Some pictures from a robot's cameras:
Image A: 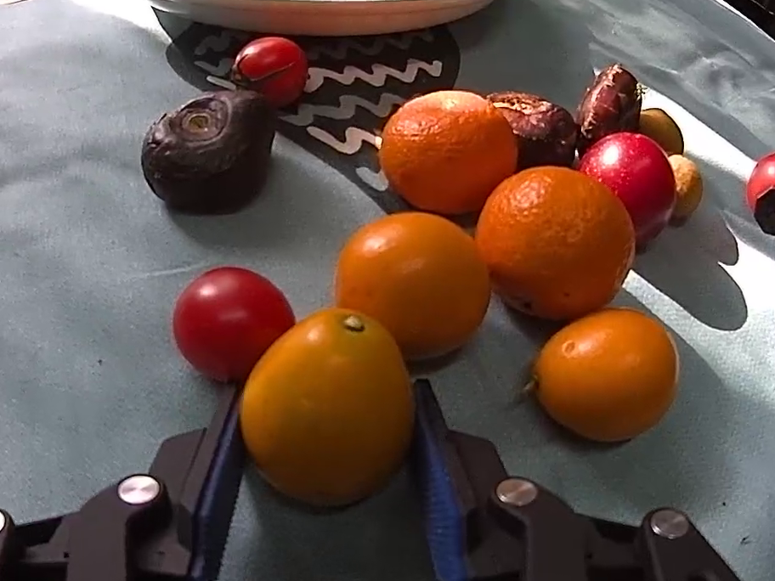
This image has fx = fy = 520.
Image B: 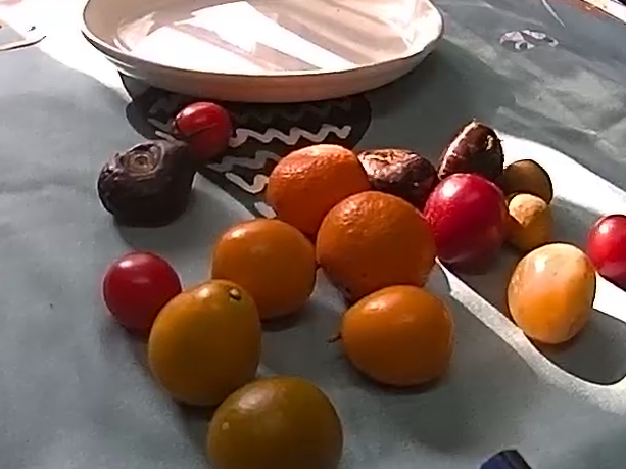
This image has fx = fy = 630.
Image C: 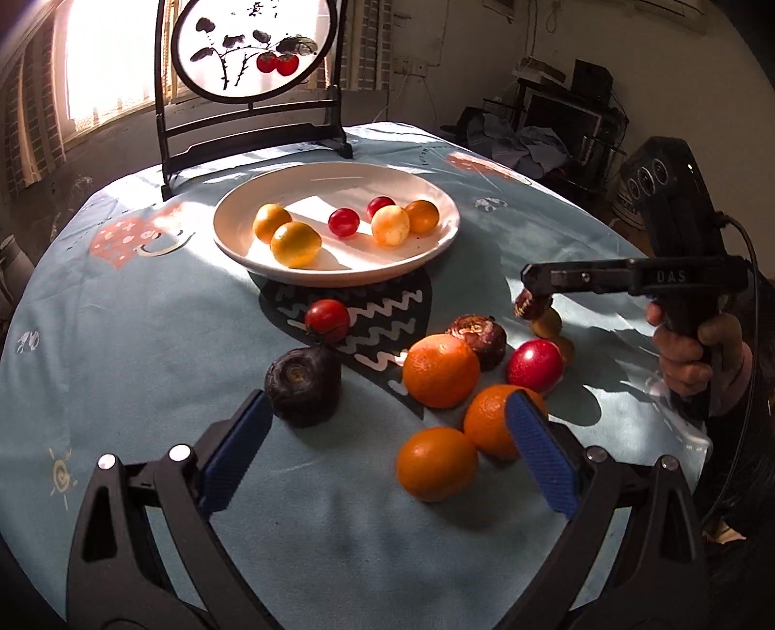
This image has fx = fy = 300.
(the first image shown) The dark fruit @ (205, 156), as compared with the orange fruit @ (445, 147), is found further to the left in the image.
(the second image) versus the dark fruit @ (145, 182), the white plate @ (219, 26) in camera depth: farther
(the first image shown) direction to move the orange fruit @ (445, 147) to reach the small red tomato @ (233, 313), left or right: left
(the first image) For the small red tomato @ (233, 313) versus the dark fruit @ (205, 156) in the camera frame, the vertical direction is down.
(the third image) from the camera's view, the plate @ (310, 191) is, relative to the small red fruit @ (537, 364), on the left.
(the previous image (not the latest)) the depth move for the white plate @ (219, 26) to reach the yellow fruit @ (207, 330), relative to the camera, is closer
